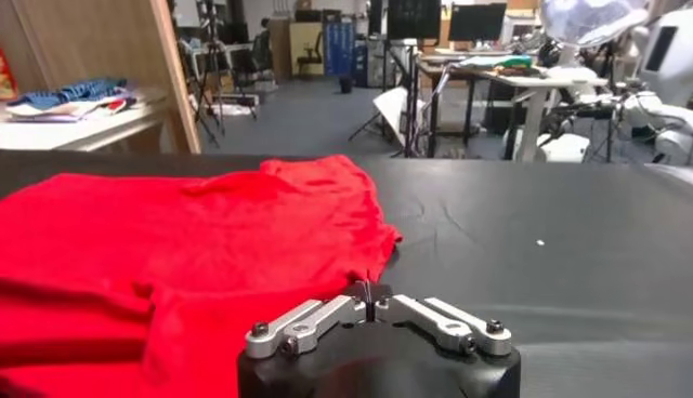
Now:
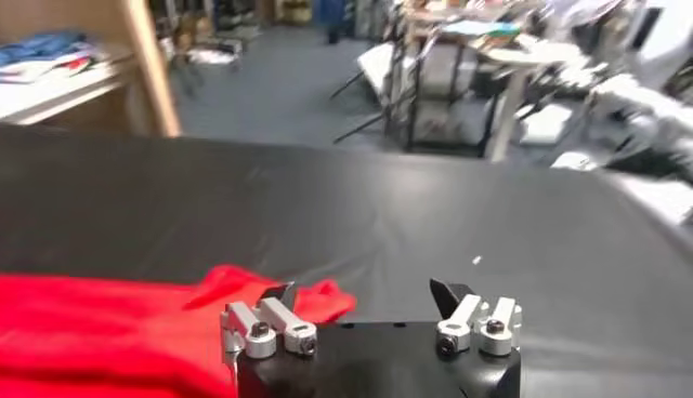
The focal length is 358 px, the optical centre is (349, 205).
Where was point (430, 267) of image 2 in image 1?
[491, 250]
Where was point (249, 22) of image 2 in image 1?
[266, 77]
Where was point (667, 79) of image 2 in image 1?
[690, 94]
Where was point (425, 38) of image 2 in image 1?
[439, 75]
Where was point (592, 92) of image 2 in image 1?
[619, 107]
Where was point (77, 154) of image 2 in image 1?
[119, 170]
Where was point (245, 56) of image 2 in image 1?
[263, 108]
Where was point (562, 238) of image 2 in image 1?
[625, 221]
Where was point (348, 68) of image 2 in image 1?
[363, 113]
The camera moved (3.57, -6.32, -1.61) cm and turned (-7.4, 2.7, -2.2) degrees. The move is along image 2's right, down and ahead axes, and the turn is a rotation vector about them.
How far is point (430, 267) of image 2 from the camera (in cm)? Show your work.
Same point in image 1: (491, 250)
Lens distortion: small
Corrected for the turn = (491, 250) rotated by (7.4, -2.7, 2.2) degrees = (470, 208)
Parallax in y = 208 - 267 = -59 px
Pixels from centre = 208 - 205 = 3 px
Depth = (focal length · move down - pixels from centre · move ahead) / parallax = (358 · (-6.32) - 3 · (-1.61)) / (-59) = (-2262.56 - (-4.83)) / (-59) = -2257.73 / (-59) = 38.3 cm
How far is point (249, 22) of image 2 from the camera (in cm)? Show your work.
Same point in image 1: (266, 77)
Lens distortion: small
Corrected for the turn = (266, 77) rotated by (7.4, -2.7, 2.2) degrees = (249, 16)
Parallax in y = 16 - 22 = -6 px, too small to triangulate
Estimated depth ≈ 570.9 cm
